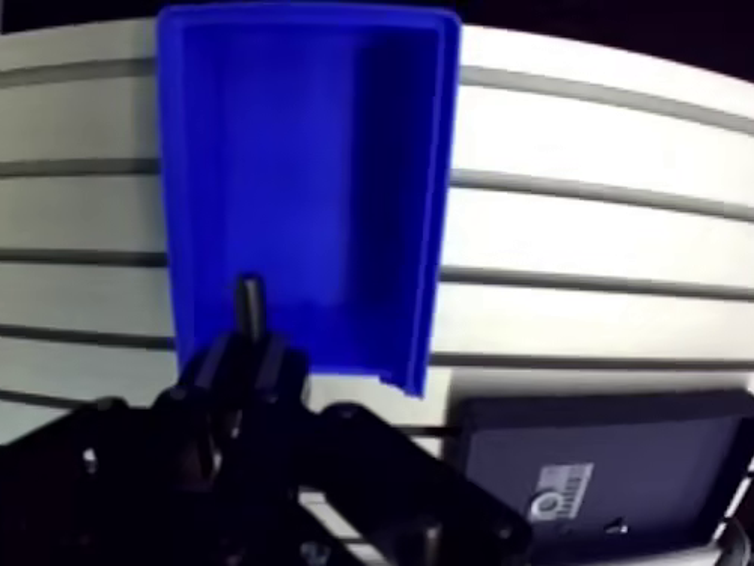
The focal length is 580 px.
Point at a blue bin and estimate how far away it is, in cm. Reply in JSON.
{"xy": [307, 88], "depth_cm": 25.1}
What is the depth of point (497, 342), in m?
0.308
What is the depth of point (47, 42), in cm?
24.0
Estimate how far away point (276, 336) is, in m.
0.180
